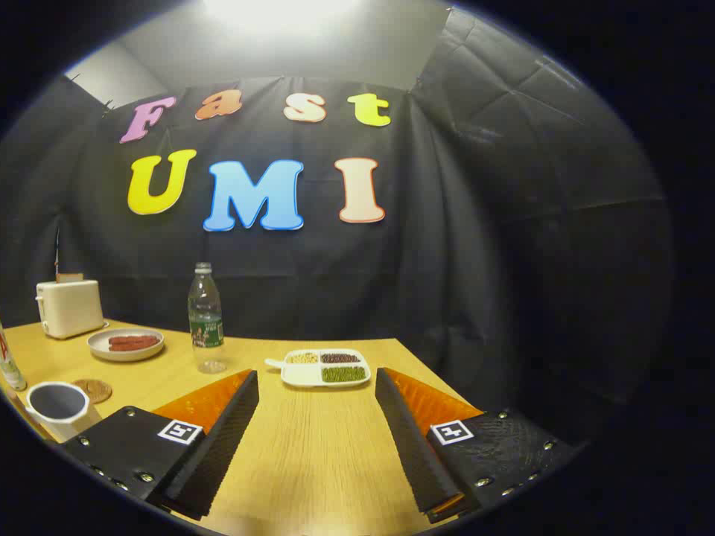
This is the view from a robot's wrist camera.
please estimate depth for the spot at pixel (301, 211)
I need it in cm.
77.9cm

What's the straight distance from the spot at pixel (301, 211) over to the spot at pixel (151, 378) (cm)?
69.5cm

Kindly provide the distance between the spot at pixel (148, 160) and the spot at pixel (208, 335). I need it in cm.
90.6cm

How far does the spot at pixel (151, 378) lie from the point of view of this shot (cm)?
24.4cm

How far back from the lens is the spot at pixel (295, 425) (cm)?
21.0cm

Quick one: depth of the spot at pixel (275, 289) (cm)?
74.7cm

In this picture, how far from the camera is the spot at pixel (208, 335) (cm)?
35.6cm

